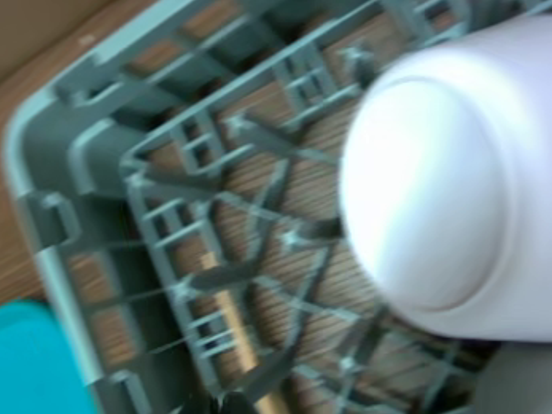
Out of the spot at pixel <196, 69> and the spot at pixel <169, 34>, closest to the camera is the spot at pixel <169, 34>.
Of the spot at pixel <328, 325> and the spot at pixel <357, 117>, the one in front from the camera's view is the spot at pixel <357, 117>.
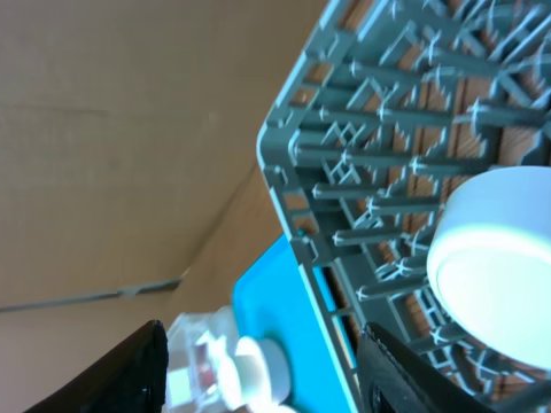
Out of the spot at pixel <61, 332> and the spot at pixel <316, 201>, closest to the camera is the spot at pixel <316, 201>.
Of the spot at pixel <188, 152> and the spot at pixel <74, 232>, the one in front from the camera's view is the spot at pixel <188, 152>.
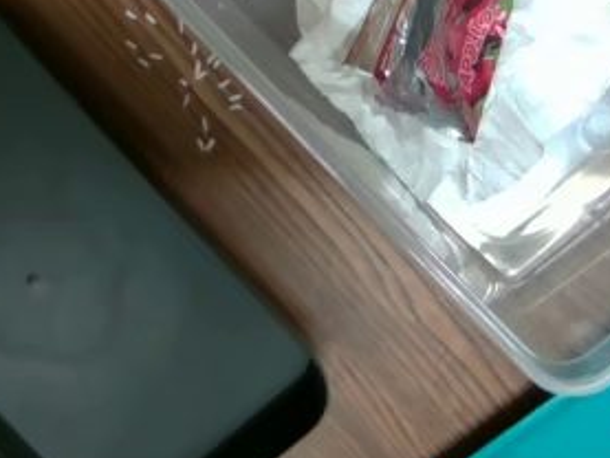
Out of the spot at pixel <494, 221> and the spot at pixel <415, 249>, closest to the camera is the spot at pixel <415, 249>.
